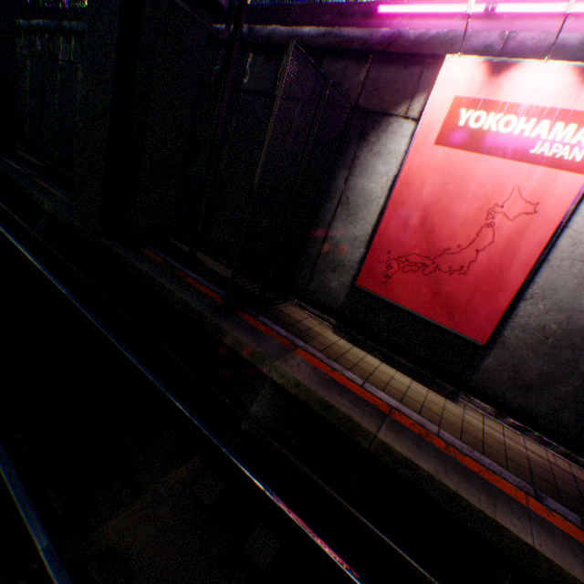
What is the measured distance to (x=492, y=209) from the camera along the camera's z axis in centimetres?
493

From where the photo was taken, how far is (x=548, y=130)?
4.43m

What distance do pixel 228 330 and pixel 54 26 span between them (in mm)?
17611

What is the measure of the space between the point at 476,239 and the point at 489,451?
351 cm

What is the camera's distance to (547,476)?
4590 millimetres

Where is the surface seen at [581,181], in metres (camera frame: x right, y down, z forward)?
(4.27, -1.64, 4.31)

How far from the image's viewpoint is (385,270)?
19.7ft

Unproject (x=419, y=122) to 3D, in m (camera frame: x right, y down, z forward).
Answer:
(2.35, -3.12, 5.39)

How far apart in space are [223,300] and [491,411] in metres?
6.03

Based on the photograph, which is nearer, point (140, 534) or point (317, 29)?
point (140, 534)

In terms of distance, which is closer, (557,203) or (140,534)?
(140,534)

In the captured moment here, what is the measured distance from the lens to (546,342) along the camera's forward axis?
527cm

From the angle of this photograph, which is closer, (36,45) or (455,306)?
(455,306)

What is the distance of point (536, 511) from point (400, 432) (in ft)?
6.09

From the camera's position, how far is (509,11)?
16.8 feet

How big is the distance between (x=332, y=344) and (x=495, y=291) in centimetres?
321

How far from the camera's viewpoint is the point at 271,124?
192 inches

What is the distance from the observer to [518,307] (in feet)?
17.8

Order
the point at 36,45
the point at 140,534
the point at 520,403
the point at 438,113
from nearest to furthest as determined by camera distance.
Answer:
the point at 140,534 → the point at 438,113 → the point at 520,403 → the point at 36,45

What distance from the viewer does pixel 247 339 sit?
5590 millimetres

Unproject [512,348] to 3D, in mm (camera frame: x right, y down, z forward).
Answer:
(4192, 1068, 5555)

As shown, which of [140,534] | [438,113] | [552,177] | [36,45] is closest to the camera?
[140,534]

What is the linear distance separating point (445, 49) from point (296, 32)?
11.8 ft
